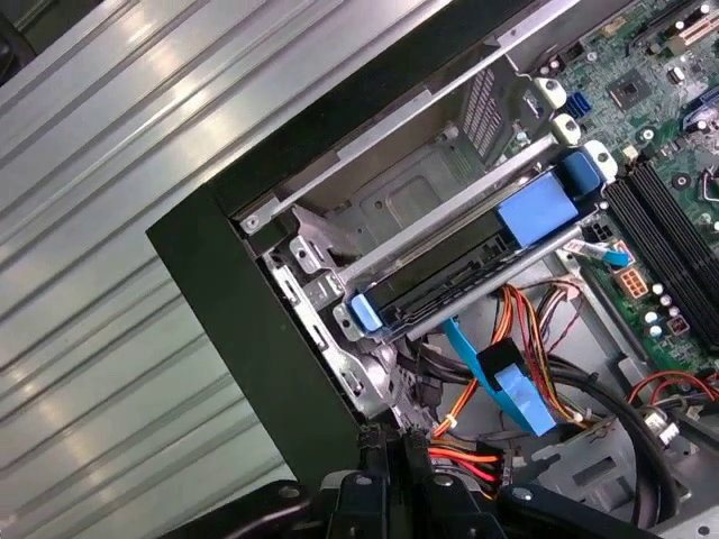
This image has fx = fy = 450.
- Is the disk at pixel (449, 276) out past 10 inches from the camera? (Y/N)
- N
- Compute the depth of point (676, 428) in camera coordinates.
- 10.6 inches
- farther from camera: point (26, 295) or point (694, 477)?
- point (26, 295)
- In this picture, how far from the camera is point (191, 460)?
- 15.2 inches
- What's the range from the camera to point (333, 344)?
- 7.4 inches
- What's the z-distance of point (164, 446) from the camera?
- 15.4 inches
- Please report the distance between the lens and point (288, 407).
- 7.3 inches
